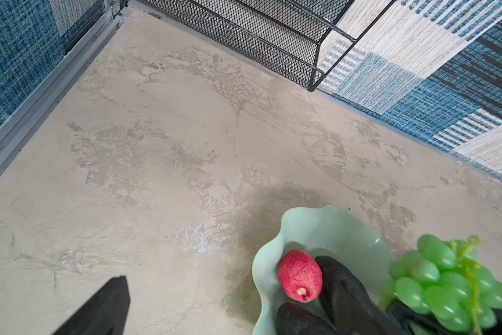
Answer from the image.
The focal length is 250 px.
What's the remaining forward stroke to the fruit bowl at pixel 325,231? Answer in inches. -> Something like 8.0 inches.
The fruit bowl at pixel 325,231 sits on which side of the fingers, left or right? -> The answer is right.
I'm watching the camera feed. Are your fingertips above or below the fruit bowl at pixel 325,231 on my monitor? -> In the photo, the fingertips are below the fruit bowl at pixel 325,231.
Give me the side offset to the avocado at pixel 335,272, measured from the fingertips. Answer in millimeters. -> About 136 millimeters to the right, I think.
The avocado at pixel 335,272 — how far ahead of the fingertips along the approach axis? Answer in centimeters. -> 15.5 centimeters more.
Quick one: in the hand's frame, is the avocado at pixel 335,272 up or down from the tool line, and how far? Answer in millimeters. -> In gripper coordinates, the vertical correction needed to align with the avocado at pixel 335,272 is 184 millimeters down.
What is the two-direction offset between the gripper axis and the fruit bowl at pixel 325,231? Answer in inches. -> It's 5.4 inches to the right and 6.4 inches down in the gripper's frame.
